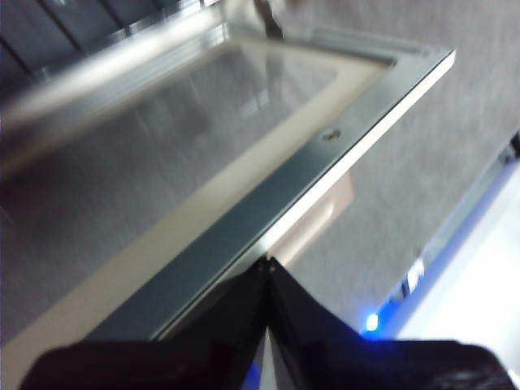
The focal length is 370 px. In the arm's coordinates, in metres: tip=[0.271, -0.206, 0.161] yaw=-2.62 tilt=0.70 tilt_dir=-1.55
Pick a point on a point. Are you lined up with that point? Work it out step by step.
Point: pixel (266, 263)
Where the gripper would land if it went straight down: (186, 286)
Offset right in the picture ≈ -0.001 m
Offset up in the picture ≈ 0.006 m
Picture right, in the arm's axes = (cos(yaw), sin(yaw)) = (cos(-2.62), sin(-2.62)) = (-0.867, -0.498)
Picture up, in the arm's axes = (-sin(yaw), cos(yaw)) = (0.498, -0.867)
Move = offset right · picture right + offset up · picture up = -0.001 · (-0.867, -0.498) + 0.006 · (0.498, -0.867) = (0.004, -0.005) m
New position = tip + move = (0.271, -0.206) + (0.004, -0.005) = (0.275, -0.211) m
Length of the move = √(0.004² + (-0.005)²) = 0.006 m
Lined up (within 0.02 m)? 0.006 < 0.02, so yes
